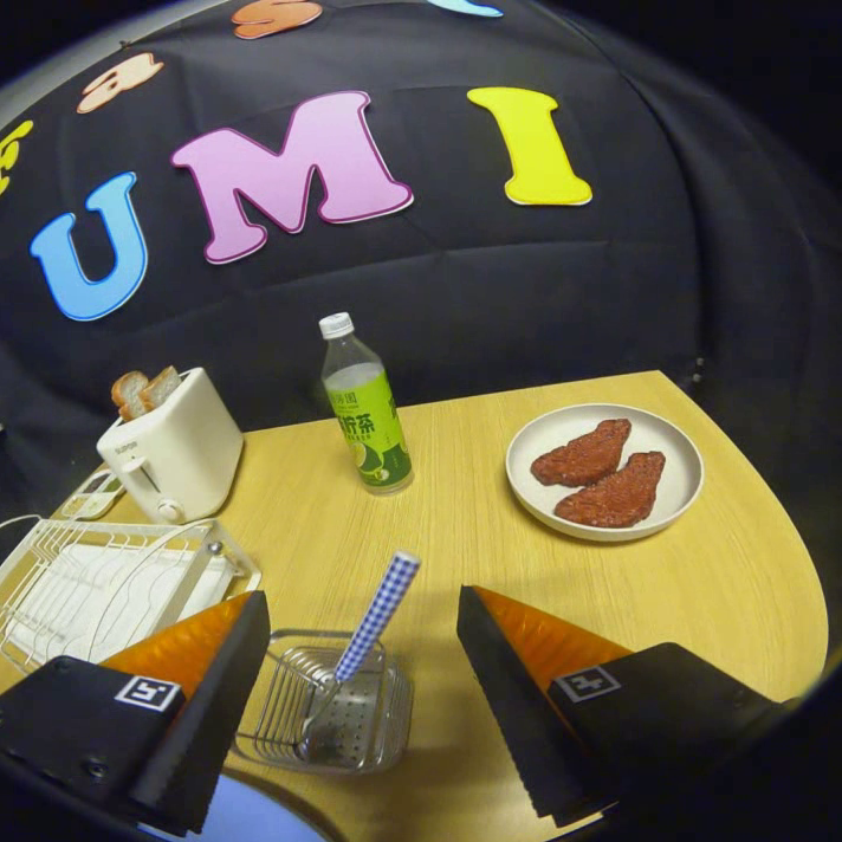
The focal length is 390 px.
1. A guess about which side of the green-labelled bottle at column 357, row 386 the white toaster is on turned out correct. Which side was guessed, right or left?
left
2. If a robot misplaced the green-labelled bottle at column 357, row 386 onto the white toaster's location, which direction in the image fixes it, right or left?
right
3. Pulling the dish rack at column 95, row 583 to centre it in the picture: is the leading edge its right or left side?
right
